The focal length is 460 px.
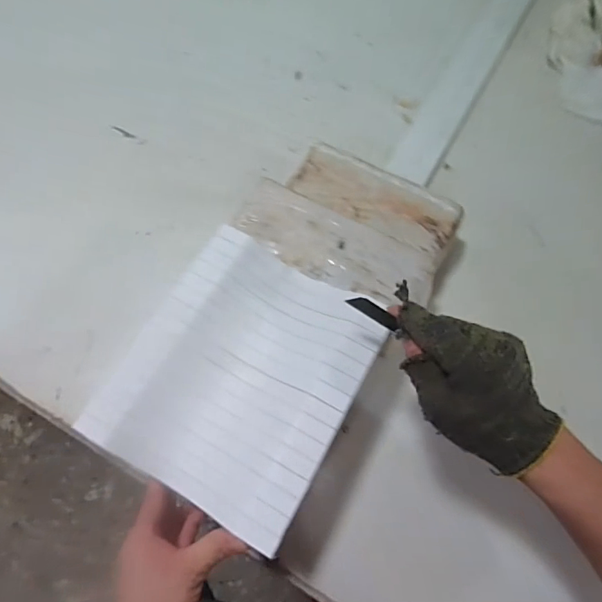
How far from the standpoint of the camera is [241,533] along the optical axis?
361mm

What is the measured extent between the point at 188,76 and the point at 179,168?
179mm

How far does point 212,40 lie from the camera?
0.769 m

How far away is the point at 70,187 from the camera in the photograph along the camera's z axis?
2.149 feet

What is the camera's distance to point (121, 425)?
39.2cm

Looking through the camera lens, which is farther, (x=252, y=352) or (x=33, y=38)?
(x=33, y=38)

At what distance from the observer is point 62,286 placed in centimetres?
59.6

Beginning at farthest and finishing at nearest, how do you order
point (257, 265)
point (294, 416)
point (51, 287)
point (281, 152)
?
point (281, 152) > point (51, 287) > point (257, 265) > point (294, 416)

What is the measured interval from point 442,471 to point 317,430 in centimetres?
19.8

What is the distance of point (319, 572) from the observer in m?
0.475

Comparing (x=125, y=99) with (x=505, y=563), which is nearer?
(x=505, y=563)

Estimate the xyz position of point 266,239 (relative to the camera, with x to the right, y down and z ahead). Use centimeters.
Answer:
(-3.7, -6.7, 50.1)

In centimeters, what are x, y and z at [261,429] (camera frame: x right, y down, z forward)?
(-3.4, 11.0, 39.8)

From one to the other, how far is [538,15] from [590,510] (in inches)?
32.35

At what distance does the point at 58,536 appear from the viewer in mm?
1260

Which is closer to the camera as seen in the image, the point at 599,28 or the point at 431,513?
the point at 431,513

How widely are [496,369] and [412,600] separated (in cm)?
29.9

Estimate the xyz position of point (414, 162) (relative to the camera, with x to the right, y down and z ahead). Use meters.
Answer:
(0.162, -0.199, 0.659)

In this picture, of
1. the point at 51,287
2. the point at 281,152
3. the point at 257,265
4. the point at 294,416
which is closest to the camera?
the point at 294,416

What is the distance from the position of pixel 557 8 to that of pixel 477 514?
842 mm

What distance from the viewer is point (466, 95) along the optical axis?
0.692 meters

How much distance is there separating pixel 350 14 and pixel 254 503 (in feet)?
2.671

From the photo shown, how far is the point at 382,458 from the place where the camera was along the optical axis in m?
0.518
